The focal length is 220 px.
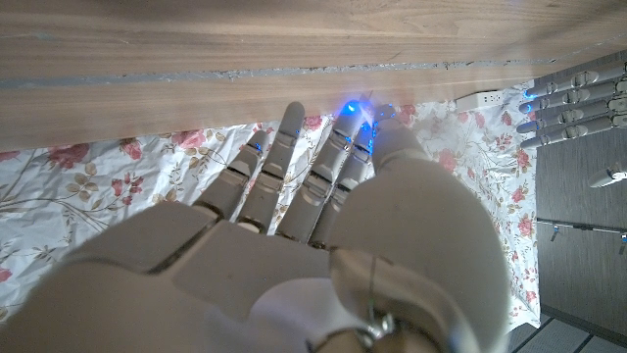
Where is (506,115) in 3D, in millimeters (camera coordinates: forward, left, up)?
(818, -708, 238)

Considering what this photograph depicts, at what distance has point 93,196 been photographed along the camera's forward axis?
0.41m

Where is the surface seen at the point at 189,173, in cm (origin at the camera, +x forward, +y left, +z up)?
(47.0, 27.4, 2.2)

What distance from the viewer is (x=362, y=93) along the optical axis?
0.44 metres

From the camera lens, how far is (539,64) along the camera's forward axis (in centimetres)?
49.7

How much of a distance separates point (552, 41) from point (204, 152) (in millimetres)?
663

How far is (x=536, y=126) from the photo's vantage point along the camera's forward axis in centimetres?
35.5

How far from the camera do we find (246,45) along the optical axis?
201 mm

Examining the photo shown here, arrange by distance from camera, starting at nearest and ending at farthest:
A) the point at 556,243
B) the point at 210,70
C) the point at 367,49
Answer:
1. the point at 210,70
2. the point at 367,49
3. the point at 556,243

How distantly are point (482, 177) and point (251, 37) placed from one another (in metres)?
0.89

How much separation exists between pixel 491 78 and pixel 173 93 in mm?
681

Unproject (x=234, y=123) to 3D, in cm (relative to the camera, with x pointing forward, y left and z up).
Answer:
(46.8, 17.6, 12.1)

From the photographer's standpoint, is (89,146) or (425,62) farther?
(89,146)

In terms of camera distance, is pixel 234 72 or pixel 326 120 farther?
pixel 326 120

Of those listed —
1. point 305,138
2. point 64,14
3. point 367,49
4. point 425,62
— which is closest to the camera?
point 64,14

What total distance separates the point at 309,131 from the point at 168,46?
1.290 feet

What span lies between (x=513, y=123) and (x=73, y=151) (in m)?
1.26

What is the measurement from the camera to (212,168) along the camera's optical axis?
485mm

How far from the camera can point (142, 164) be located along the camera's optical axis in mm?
436

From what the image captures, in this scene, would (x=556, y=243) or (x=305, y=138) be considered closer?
(x=305, y=138)

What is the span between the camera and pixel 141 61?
19.3cm

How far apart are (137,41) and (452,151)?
810 mm

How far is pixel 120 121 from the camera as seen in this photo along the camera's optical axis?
0.32 m
